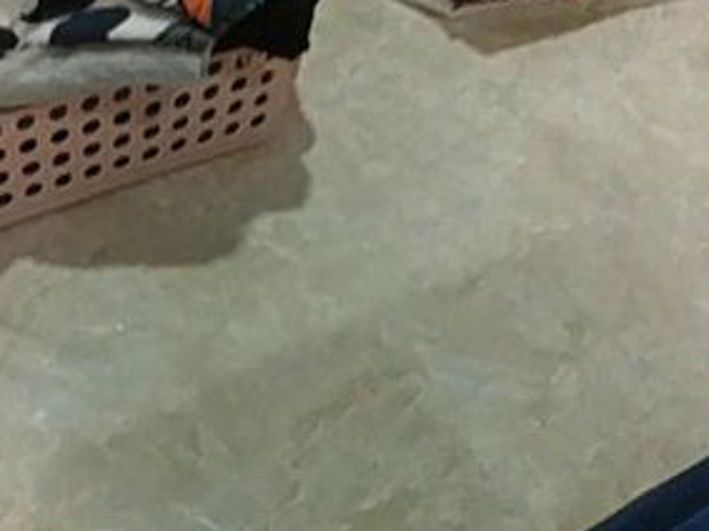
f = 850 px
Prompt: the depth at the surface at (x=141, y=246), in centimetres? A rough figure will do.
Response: 40 cm

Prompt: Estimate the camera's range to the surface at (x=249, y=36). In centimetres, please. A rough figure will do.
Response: 34 cm

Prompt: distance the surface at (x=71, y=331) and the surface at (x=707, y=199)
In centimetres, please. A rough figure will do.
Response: 38 cm

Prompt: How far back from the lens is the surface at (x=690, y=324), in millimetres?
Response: 438 mm

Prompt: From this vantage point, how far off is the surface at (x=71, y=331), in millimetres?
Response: 363 mm

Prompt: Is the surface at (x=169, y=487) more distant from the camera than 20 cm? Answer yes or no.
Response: yes

